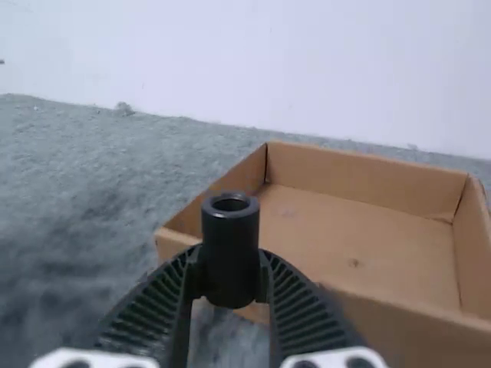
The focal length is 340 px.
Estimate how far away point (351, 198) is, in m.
0.311
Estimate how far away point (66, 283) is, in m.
0.206
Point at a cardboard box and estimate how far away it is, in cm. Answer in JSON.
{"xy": [360, 254], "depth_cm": 25.4}
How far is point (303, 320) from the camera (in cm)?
8.8
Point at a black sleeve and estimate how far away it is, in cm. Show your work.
Position in the image: (231, 248)
Endpoints: (229, 192), (229, 307)
Apparent size = 307 - 192 = 115 px
True size ≈ 4.1 cm
Depth = focal length × true size / apparent size = 340 × 4.1 / 115 = 12.1 cm
